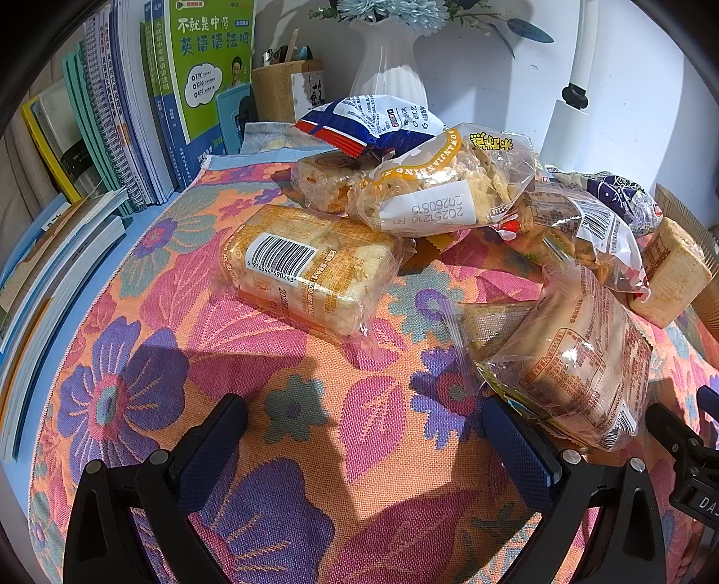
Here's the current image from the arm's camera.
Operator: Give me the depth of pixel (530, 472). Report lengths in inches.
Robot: 2.4 inches
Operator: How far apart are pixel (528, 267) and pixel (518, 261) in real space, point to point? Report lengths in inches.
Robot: 0.3 inches
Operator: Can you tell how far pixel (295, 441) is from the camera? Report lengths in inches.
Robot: 3.8 inches
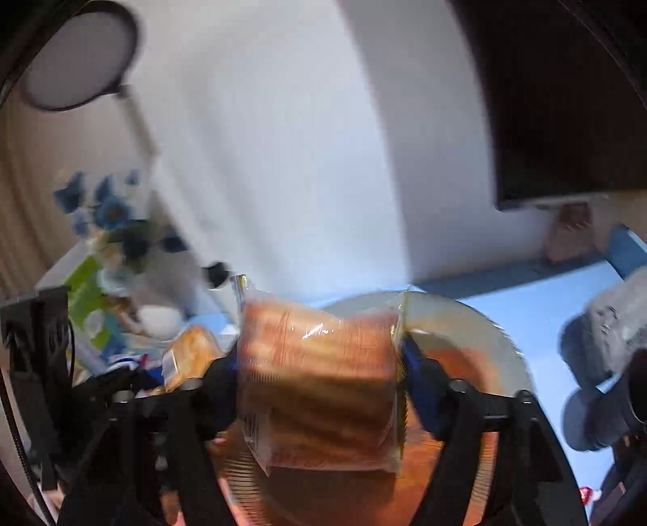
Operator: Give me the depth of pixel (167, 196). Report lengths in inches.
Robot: 10.1 inches
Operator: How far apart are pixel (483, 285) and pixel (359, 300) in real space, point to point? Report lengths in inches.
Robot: 7.8 inches
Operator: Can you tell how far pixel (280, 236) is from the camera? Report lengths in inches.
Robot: 14.0 inches
